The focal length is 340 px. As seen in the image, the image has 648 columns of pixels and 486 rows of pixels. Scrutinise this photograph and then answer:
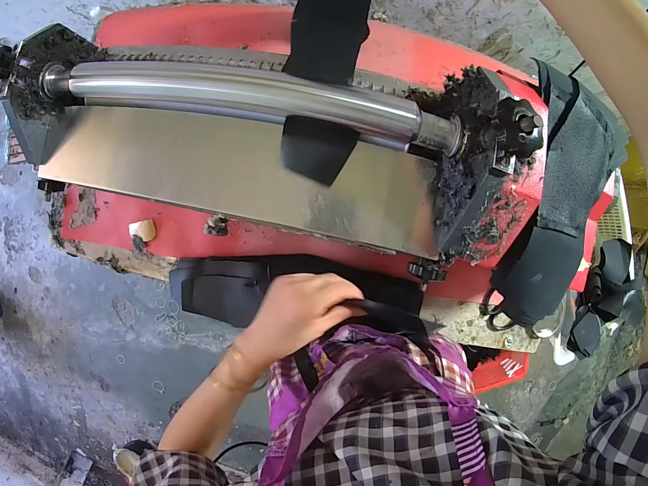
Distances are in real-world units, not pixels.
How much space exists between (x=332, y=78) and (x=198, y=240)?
1.101 feet

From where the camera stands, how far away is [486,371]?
1.231 metres

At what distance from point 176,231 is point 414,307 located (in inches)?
16.15

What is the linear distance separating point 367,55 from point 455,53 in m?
0.162

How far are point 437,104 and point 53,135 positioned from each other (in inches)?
19.20

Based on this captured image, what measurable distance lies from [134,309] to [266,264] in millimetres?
1055

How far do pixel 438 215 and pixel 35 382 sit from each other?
2.041m

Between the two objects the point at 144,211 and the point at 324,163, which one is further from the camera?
the point at 144,211

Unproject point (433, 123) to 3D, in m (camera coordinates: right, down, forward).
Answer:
(0.106, -0.111, 0.297)

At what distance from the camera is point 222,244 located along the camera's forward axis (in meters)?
0.532

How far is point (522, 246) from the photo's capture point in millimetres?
313

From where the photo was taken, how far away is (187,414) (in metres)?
0.316

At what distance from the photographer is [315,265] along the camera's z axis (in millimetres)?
512

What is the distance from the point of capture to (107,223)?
0.518 m

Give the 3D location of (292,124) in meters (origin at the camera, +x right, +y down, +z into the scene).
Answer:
(-0.029, -0.118, 0.326)

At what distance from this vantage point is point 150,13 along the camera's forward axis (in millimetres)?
473

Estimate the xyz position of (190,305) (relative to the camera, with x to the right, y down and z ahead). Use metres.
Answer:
(-0.215, 0.103, 0.518)

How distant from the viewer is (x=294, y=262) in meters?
0.508

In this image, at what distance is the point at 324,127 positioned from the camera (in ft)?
1.076

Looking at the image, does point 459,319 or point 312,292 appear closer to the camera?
point 312,292
